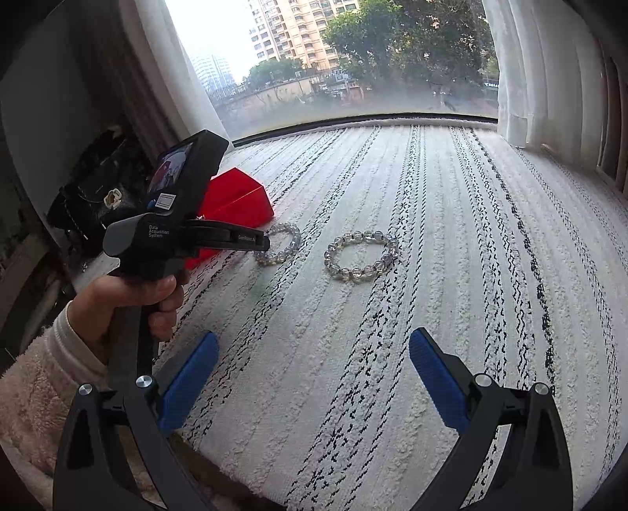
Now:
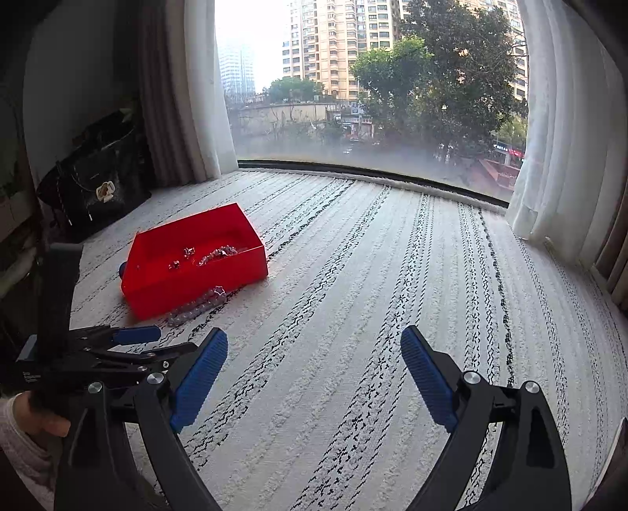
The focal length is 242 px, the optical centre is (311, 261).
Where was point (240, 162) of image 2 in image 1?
[234, 142]
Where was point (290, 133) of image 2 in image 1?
[274, 102]
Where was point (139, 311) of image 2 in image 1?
hidden
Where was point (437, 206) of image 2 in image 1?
[428, 132]
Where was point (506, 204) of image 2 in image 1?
[496, 120]
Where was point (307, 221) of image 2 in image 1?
[305, 168]
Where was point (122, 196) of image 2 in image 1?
[131, 201]
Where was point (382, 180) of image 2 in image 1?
[370, 122]
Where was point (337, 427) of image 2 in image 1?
[358, 326]
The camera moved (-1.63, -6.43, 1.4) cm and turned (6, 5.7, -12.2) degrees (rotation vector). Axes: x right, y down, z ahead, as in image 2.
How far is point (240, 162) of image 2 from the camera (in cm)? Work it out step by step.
In image 1: (234, 142)
Lens distortion: too large to triangulate
Depth ≈ 83.5 cm
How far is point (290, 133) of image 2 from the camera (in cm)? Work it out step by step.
In image 1: (274, 102)
Lens distortion: too large to triangulate
Depth ≈ 70.8 cm
